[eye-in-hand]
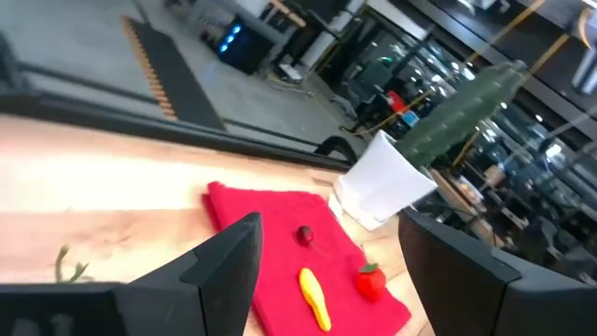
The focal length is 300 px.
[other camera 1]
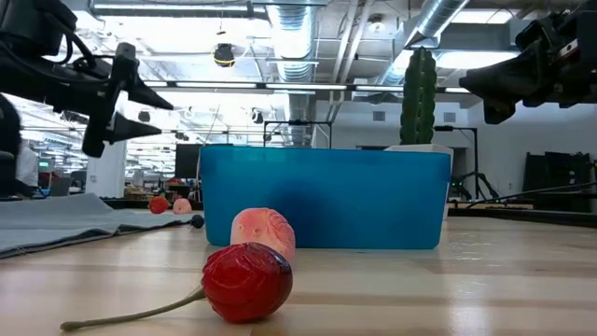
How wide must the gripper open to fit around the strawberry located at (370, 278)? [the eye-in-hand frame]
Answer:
About 4.1 cm.
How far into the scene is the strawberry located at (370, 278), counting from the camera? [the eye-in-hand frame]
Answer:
About 38.4 cm.
